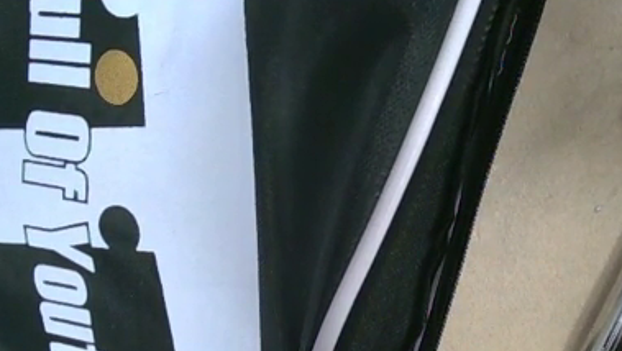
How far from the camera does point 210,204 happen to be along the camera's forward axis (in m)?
0.211

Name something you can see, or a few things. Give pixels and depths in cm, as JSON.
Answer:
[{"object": "cover", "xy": [150, 102], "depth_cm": 20.6}]

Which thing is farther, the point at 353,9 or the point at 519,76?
the point at 519,76

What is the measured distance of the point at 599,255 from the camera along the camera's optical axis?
0.245m

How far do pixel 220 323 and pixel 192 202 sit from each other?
0.125ft

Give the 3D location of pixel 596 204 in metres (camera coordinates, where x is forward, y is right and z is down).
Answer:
(0.240, 0.100, 0.010)

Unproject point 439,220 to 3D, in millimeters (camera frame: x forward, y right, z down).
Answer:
(233, 43, 15)

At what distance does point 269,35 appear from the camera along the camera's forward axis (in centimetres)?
20.3

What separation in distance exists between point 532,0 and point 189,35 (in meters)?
0.105

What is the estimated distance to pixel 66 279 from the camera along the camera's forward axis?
0.217 metres

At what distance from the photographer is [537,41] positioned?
224mm

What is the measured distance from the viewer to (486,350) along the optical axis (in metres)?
0.249

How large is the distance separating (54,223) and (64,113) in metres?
0.033

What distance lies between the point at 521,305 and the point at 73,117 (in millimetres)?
161

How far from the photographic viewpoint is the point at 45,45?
204mm

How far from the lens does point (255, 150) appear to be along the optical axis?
8.21 inches
